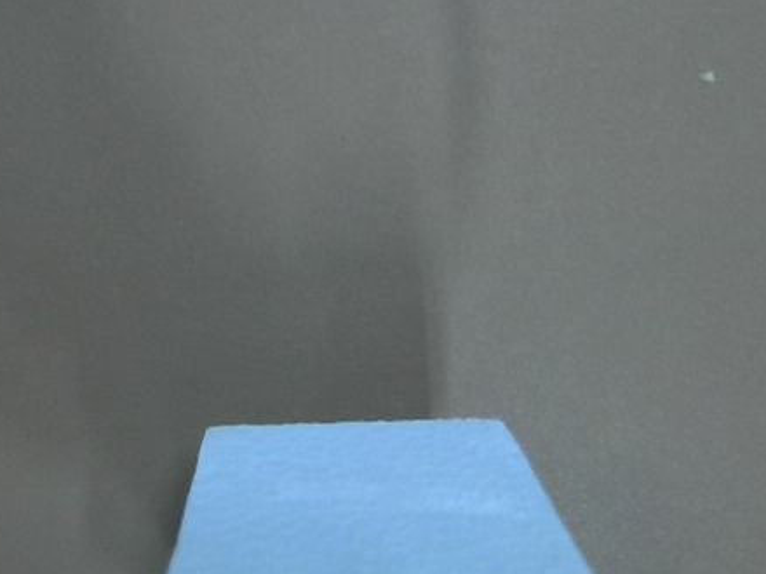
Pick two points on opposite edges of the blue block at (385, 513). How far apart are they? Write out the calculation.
Real size ≈ 5.8 cm
Endpoints: (185, 513), (556, 513)
Apparent size = 556 - 185 = 371 px
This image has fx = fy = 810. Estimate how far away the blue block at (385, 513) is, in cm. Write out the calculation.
Distance from the camera = focal length · real size / apparent size = 810 · 5.8 / 371 = 12.7 cm
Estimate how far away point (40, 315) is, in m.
0.180
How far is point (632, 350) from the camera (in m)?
0.185
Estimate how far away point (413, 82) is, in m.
0.181
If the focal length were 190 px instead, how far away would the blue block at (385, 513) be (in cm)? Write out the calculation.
Distance from the camera = focal length · real size / apparent size = 190 · 5.8 / 371 = 3.0 cm
